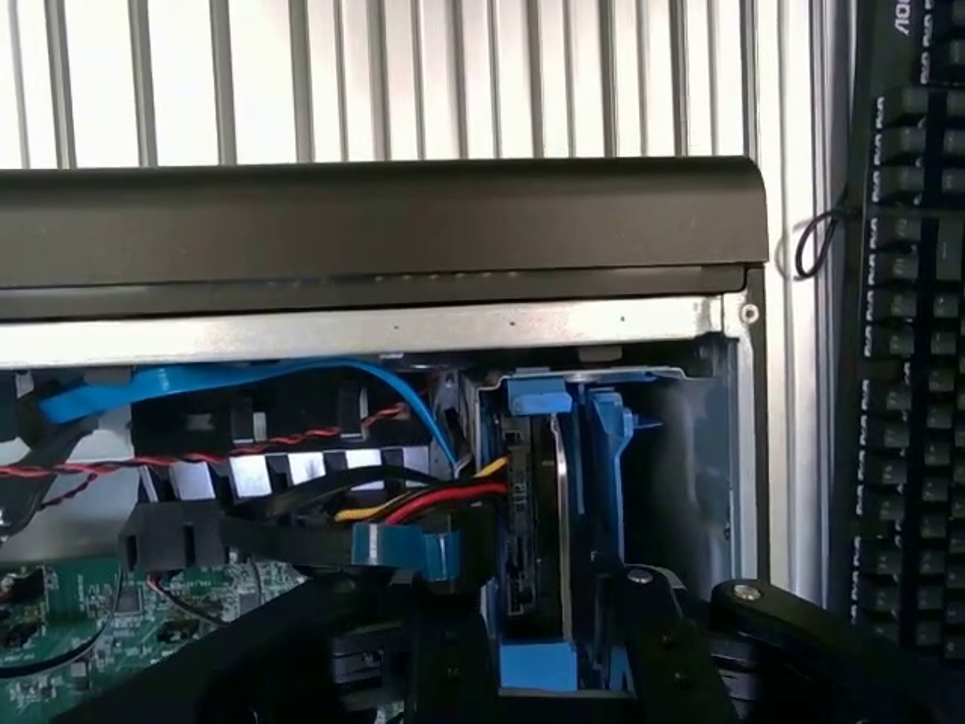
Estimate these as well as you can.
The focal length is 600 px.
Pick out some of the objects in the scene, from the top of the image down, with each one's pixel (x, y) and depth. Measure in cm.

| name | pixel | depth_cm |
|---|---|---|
| black keyboard | [897, 551] | 30.9 |
| green circuit board | [145, 628] | 29.3 |

